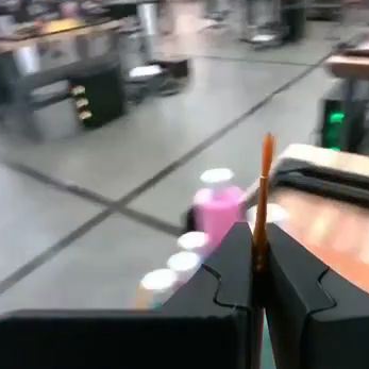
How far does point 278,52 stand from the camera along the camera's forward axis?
16.616ft

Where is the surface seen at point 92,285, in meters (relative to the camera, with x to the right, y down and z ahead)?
(-0.422, 0.468, 1.645)

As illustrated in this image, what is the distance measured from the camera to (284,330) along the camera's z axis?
2.82 inches

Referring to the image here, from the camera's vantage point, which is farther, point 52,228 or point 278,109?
point 278,109

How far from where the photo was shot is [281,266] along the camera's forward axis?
74 millimetres

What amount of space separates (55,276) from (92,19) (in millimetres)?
2591

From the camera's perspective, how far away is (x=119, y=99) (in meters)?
3.356

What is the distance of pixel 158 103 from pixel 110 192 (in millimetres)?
1681

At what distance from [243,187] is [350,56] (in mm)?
1000

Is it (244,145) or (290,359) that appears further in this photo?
(244,145)

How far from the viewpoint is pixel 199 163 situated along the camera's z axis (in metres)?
2.527

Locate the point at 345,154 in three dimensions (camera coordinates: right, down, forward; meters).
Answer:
(0.344, -0.064, 0.704)

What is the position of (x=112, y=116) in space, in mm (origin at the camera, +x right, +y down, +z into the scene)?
(-671, -642, 3350)

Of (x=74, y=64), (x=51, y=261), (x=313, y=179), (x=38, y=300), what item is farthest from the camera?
(x=74, y=64)

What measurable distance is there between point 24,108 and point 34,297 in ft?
6.352

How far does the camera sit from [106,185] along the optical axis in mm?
2411

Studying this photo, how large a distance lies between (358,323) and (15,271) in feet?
6.525

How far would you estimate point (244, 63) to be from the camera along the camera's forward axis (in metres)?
4.819

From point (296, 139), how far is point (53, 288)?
1.984 m

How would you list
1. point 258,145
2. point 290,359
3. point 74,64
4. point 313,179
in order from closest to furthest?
point 290,359 → point 313,179 → point 258,145 → point 74,64

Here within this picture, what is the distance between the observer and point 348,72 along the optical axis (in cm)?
138.3

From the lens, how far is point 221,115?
127.94 inches

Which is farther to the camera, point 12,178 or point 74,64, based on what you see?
point 74,64
